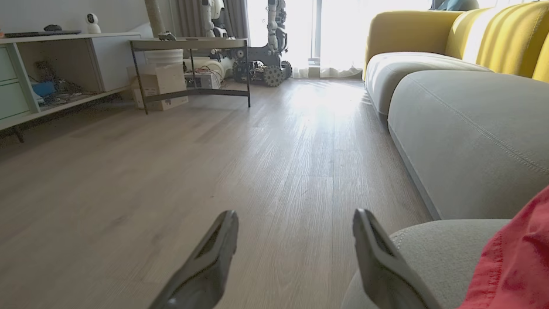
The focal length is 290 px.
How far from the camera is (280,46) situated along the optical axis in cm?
313.5

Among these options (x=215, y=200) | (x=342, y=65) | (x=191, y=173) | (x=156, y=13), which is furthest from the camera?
(x=342, y=65)

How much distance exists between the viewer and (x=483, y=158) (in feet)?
1.838

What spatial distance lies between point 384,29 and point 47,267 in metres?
2.644

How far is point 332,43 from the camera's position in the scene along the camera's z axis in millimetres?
3507

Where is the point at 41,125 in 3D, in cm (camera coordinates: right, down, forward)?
(-149.4, -18.6, 195.8)

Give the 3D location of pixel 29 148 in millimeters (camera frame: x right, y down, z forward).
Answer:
(-1268, -29, 1571)

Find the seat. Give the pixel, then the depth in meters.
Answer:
(481, 136), 0.590 meters

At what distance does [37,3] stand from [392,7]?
123.71 inches

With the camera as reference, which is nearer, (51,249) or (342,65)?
(51,249)

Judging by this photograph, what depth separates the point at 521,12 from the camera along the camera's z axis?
4.504 ft

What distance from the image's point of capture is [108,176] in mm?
1237

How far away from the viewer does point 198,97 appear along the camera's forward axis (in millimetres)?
2608

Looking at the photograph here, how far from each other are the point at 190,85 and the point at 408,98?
2007 mm

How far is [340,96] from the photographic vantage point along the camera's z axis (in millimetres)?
2560

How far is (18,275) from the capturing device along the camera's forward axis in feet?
2.396

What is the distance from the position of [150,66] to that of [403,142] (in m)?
1.750

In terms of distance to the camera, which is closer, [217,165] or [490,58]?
[217,165]
